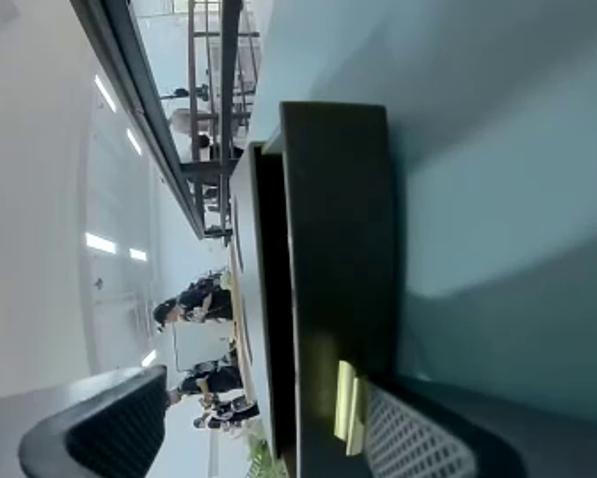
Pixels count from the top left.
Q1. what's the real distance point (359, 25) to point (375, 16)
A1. Approximately 1.5cm.

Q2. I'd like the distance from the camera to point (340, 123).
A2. Approximately 10.6cm.

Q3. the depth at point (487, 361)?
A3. Approximately 7.2cm.

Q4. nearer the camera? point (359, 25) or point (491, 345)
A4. Point (491, 345).

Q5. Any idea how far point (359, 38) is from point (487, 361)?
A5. Approximately 14.4cm.

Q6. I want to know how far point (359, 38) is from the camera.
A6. Approximately 11.6cm.

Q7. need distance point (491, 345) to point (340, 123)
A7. Approximately 9.5cm.

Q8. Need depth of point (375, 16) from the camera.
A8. Approximately 10.1cm.

